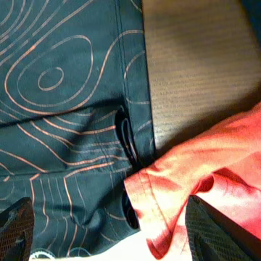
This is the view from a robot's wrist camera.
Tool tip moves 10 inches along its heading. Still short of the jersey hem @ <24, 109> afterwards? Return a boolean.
false
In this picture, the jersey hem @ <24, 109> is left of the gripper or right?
left
